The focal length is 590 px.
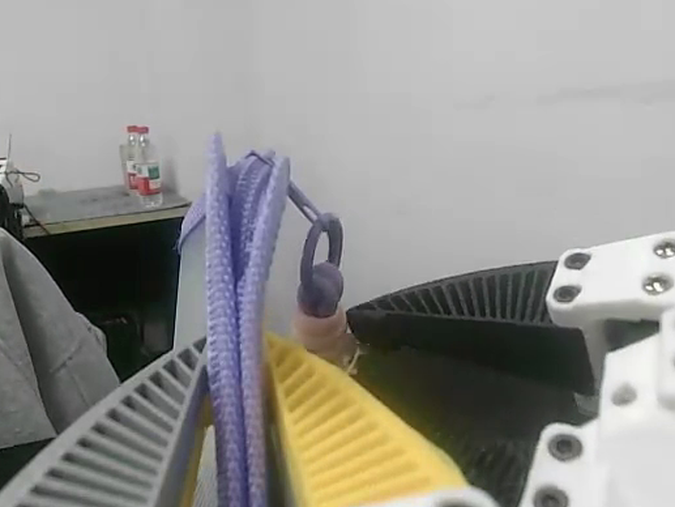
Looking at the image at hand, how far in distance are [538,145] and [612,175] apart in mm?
112

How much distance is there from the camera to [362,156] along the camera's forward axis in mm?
1168

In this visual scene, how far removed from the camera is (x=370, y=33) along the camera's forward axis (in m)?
1.069

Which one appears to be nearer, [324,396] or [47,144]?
[324,396]

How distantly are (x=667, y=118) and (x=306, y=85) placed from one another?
0.727m

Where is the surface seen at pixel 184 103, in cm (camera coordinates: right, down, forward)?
(-43.9, -43.1, 167.0)

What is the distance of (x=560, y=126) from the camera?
0.810 m

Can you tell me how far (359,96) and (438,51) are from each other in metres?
0.213

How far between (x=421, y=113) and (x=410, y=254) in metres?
0.263

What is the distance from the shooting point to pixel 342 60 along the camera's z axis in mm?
1144

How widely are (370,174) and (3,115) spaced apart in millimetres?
1142

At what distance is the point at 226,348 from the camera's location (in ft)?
0.372

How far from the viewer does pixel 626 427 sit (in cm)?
11.5

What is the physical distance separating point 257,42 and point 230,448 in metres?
1.350

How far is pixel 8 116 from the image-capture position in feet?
5.350

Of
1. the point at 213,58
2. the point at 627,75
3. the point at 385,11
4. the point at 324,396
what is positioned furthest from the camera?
the point at 213,58

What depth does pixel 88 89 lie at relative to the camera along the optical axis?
169.1 centimetres

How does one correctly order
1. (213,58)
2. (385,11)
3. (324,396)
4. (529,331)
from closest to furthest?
(324,396)
(529,331)
(385,11)
(213,58)

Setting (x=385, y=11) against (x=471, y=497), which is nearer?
(x=471, y=497)

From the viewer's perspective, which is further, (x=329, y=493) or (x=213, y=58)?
(x=213, y=58)

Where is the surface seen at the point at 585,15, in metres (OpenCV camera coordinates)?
(0.306, -0.295, 0.753)

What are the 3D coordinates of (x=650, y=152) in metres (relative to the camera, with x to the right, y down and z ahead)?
(0.365, -0.119, 0.724)

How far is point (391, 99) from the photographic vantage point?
106.7 centimetres
